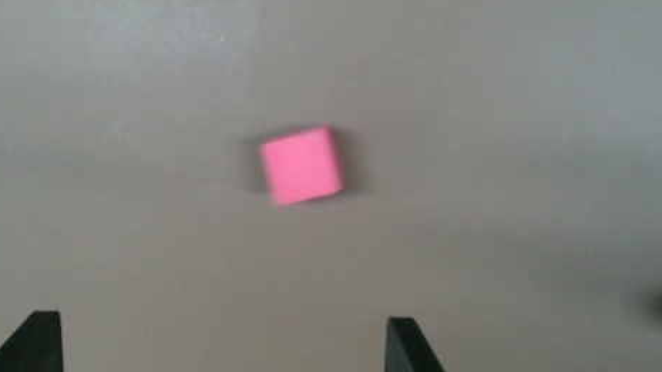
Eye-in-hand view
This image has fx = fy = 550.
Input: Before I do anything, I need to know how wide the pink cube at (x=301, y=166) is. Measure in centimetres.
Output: about 6.8 cm
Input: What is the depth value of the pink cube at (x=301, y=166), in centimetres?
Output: about 50.3 cm
